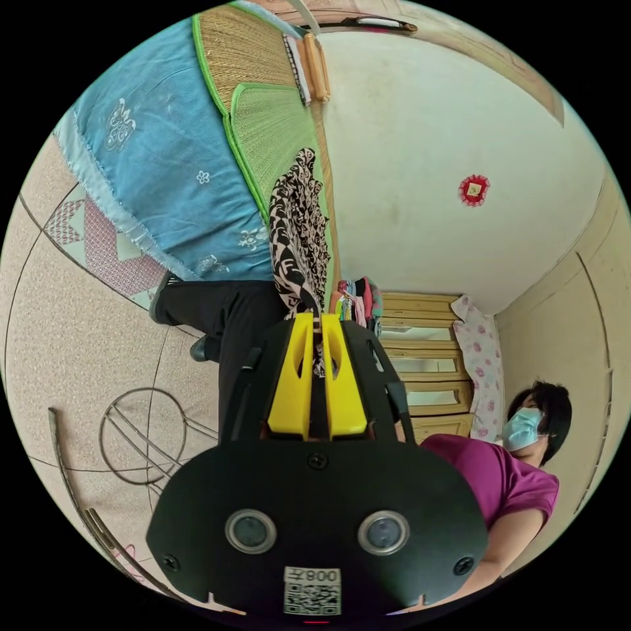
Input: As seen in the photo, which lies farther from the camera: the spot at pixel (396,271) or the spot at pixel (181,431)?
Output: spot at pixel (396,271)
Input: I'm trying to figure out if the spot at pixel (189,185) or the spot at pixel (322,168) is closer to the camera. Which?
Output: spot at pixel (189,185)
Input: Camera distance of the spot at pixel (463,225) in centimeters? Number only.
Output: 129
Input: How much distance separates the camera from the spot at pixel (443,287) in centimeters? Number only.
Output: 224
